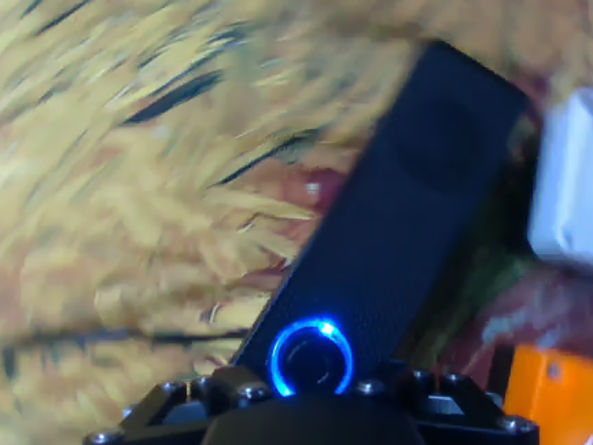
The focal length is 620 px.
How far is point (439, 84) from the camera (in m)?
0.29
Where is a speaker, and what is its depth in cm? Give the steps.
Position in the image: (335, 320)
Opposite edges: (335, 202), (444, 268)
Size in the image = √((444 - 335)² + (268 - 202)²) = 127 px
Physical size ≈ 5.8 cm
Distance from the camera = focal length · physical size / size in the image = 620 · 5.8 / 127 = 28.3 cm
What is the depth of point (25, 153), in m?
0.33
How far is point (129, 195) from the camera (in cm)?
32.8
